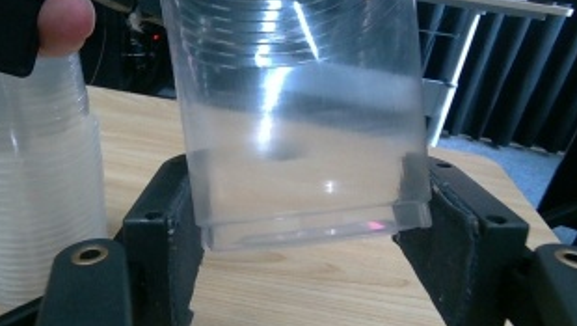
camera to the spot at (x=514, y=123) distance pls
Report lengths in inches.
83
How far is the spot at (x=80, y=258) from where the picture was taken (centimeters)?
7
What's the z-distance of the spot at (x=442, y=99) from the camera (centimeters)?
162
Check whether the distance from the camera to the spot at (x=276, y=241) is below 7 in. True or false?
true
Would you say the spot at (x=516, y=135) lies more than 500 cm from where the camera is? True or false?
false
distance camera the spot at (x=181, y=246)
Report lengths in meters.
0.08
